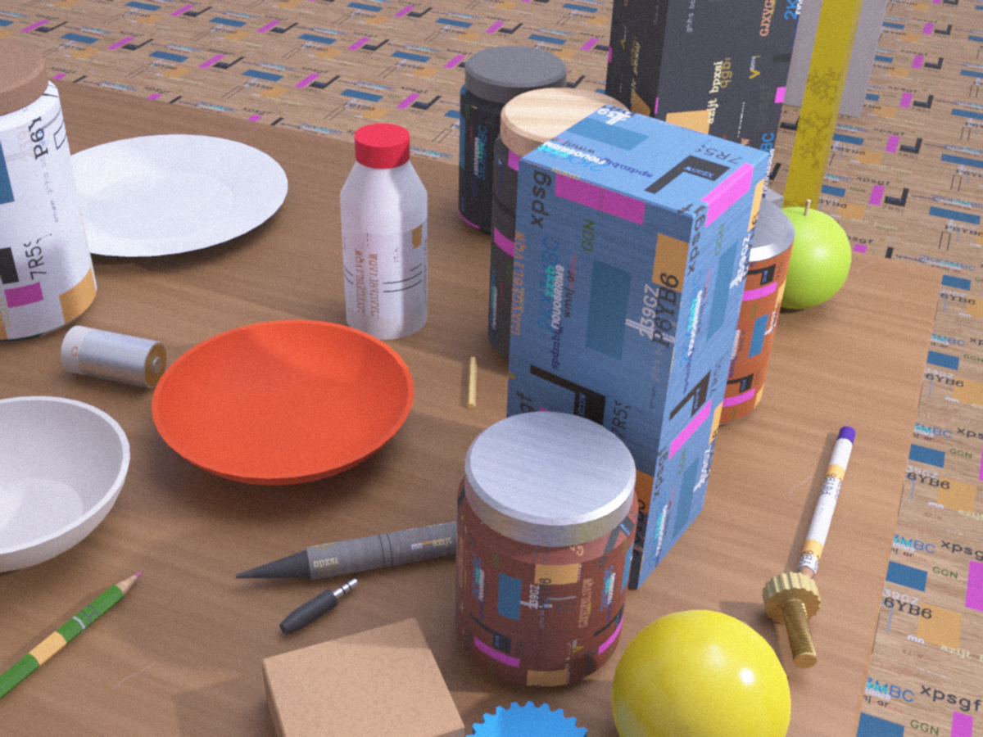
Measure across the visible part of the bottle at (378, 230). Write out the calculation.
Physical size ~ 4.8 cm
Edge pixels: (341, 232), (427, 229)
Size in the image = sqrt((427 - 341)**2 + (232 - 229)**2) = 86 px
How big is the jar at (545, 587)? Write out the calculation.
Physical size ~ 11.2 cm
Edge pixels: (544, 686), (549, 412)
Size in the image = sqrt((549 - 544)**2 + (686 - 412)**2) = 274 px
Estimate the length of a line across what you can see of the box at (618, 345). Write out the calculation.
Physical size ~ 10.0 cm
Edge pixels: (510, 326), (728, 366)
Size in the image = sqrt((728 - 510)**2 + (366 - 326)**2) = 222 px
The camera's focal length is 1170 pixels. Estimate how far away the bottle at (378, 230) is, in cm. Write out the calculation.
Depth = focal length * physical size / size in the image = 1170 * 4.8 / 86 = 65.3 cm
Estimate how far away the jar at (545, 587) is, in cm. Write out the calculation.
Depth = focal length * physical size / size in the image = 1170 * 11.2 / 274 = 47.8 cm
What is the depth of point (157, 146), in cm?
85.3
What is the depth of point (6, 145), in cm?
60.5
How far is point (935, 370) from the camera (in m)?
2.30
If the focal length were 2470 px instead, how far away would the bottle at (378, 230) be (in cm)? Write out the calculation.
Depth = focal length * physical size / size in the image = 2470 * 4.8 / 86 = 137.9 cm
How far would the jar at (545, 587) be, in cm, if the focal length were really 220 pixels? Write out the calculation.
Depth = focal length * physical size / size in the image = 220 * 11.2 / 274 = 9.0 cm
